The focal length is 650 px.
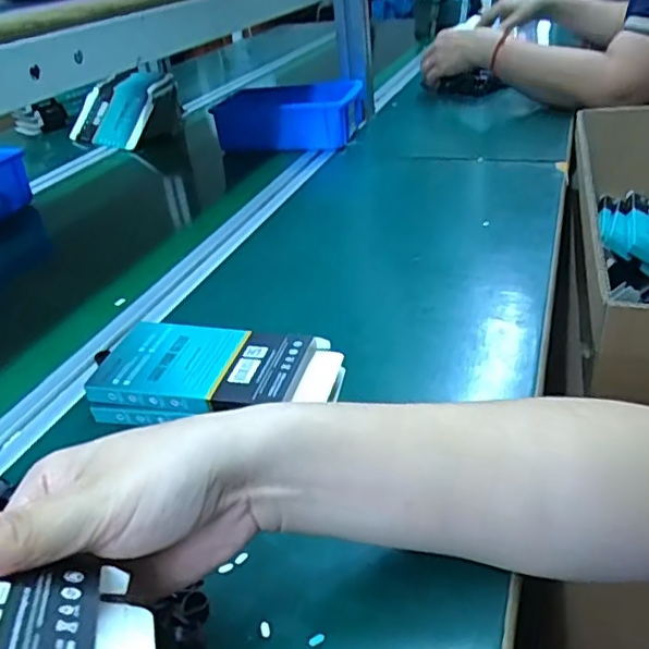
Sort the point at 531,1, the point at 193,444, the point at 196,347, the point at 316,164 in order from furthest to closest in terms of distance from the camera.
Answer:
the point at 531,1 > the point at 316,164 > the point at 196,347 > the point at 193,444

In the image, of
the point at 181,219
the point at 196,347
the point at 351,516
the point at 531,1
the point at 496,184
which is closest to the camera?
the point at 351,516

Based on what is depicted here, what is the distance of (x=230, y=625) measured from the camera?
29.8cm

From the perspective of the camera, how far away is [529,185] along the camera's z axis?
72.0cm

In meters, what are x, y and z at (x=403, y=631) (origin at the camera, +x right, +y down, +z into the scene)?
(0.035, 0.136, 0.288)

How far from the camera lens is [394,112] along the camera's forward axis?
1.055 m

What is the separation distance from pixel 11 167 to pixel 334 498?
677 millimetres

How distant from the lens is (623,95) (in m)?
0.903

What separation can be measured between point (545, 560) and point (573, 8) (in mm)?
1286

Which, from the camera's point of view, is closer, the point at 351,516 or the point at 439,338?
the point at 351,516

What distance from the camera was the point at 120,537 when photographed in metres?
0.222

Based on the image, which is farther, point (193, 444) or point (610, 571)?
point (610, 571)

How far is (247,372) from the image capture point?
0.415m

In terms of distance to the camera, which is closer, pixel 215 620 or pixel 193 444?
pixel 193 444

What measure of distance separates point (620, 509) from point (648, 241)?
19.99 inches

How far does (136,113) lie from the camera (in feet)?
3.278

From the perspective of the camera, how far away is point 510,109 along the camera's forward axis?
3.378 feet

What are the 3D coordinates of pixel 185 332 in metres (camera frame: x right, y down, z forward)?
(-0.098, 0.006, 0.456)

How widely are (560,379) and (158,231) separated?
705 millimetres

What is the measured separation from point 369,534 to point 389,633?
0.049 meters

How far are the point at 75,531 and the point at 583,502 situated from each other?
0.207m

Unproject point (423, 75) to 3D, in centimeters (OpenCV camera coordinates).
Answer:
(16.3, -41.2, 107.2)

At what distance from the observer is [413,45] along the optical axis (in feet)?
5.881
